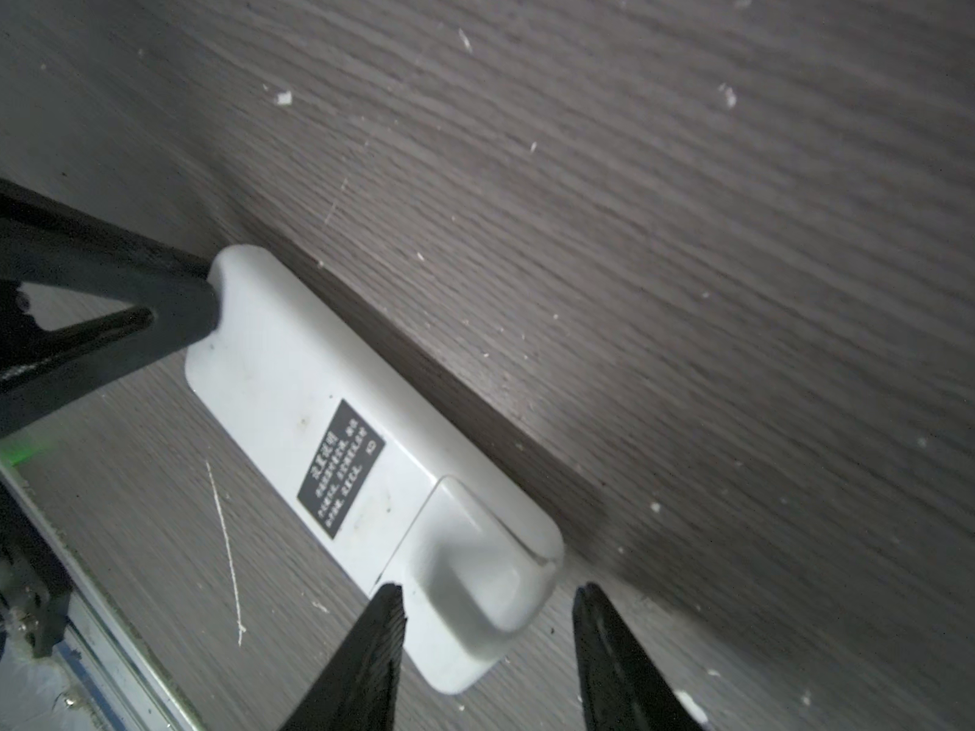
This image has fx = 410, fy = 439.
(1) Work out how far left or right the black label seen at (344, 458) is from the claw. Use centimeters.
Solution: Left: 3.9 cm.
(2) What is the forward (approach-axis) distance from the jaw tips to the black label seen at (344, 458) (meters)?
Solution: 0.028 m.
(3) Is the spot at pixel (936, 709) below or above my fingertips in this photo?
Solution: Below.
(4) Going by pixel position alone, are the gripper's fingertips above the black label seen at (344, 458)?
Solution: No.
